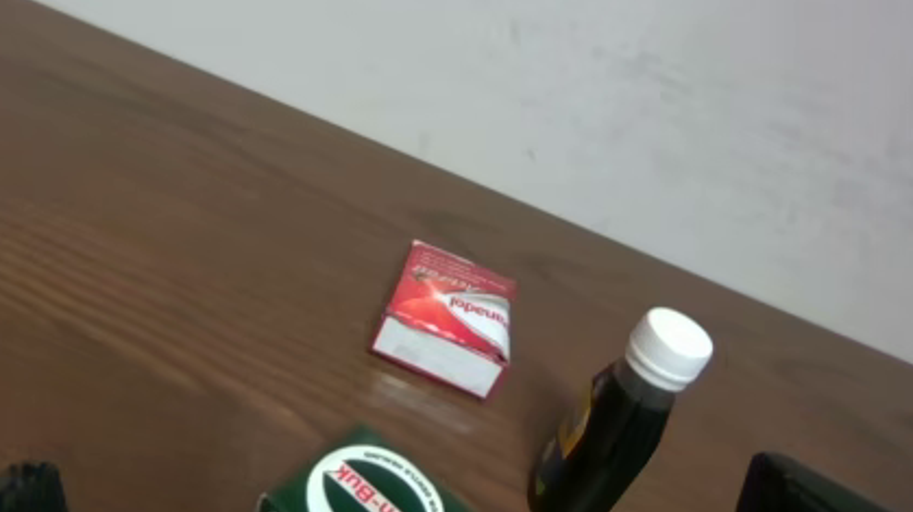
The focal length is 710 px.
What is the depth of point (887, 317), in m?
0.586
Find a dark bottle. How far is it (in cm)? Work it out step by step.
Pixel: (602, 447)
Opposite edges: (586, 400), (655, 450)
Span in pixels = √((655 − 586)² + (450 − 400)²) = 85 px
Real span ≈ 3.4 cm
Depth = focal length × real span ÷ span in pixels = 710 × 3.4 ÷ 85 = 28.4 cm
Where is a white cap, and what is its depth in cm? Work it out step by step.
Pixel: (670, 340)
Opposite edges: (636, 326), (697, 371)
Span in pixels = √((697 − 636)² + (371 − 326)²) = 76 px
Real span ≈ 2.9 cm
Depth = focal length × real span ÷ span in pixels = 710 × 2.9 ÷ 76 = 27.1 cm
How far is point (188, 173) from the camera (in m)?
0.475
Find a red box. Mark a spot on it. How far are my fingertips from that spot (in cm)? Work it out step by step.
Where the fingertips would meet: at (381, 493), depth ≈ 9.5 cm
Red box: at (447, 325), depth ≈ 37.0 cm
Ahead = object depth − fingertip depth = 37.0 − 9.5 = 27.5 cm
Right of the fingertips ≈ 3.2 cm
Down from the fingertips ≈ 0.9 cm
Total distance = √(ahead² + right² + down²) = √(27.5² + 3.2² + 0.9²) = 27.7 cm
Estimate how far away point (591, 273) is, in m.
0.549
